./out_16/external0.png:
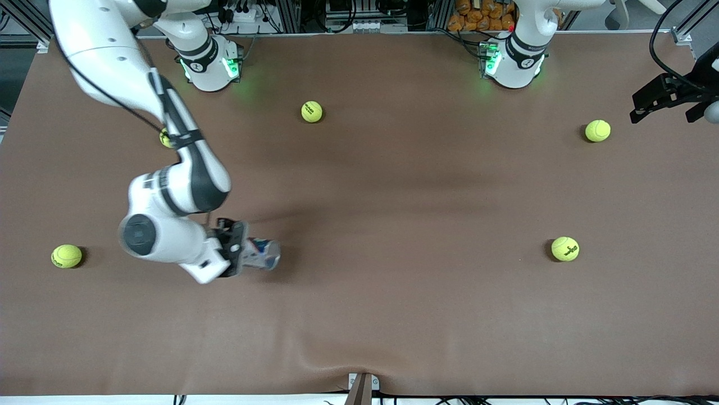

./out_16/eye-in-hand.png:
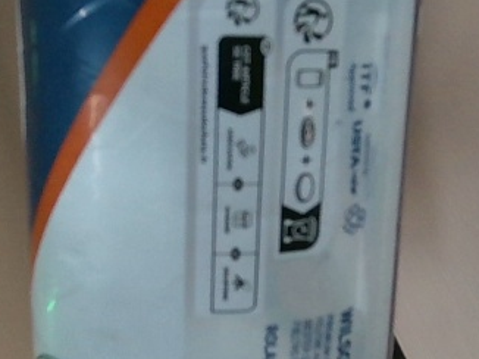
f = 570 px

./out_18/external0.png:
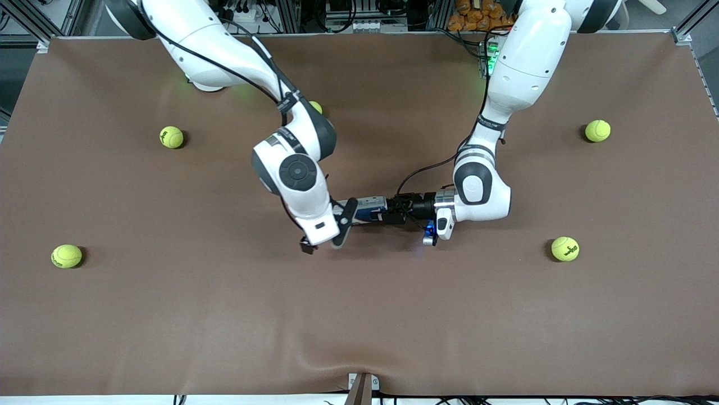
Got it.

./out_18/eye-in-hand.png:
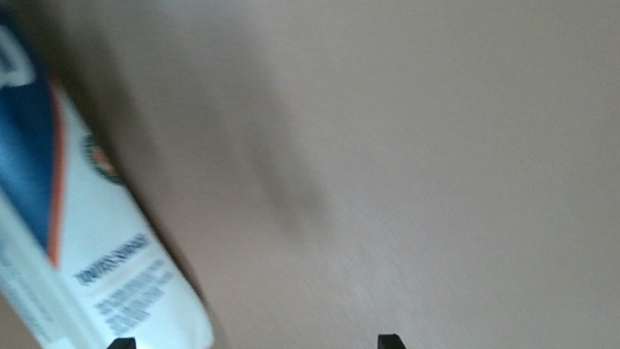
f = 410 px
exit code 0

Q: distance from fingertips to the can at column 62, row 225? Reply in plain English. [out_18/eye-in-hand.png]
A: 11.0 centimetres, roughly.
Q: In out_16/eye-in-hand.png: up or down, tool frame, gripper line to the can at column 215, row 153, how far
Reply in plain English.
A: Nudge it 6.5 centimetres up.
